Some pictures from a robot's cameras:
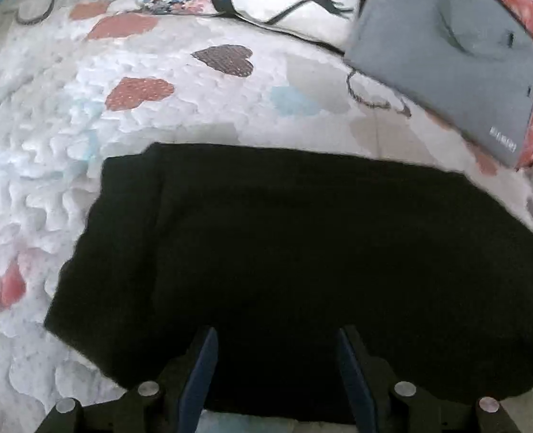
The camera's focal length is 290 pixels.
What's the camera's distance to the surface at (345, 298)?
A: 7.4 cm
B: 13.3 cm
B
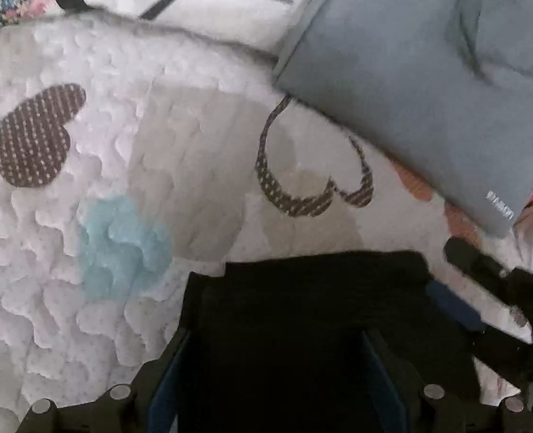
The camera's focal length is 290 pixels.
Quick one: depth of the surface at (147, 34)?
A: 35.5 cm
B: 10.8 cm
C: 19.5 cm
C
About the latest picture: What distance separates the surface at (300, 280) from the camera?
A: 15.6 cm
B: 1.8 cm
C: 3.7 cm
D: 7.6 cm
A
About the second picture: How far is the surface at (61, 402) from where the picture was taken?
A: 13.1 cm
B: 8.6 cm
B
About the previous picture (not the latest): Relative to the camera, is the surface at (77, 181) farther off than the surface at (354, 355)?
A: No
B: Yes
B
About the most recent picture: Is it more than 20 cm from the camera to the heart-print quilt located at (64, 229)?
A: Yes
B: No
B
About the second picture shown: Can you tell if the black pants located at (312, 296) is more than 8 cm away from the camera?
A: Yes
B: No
A
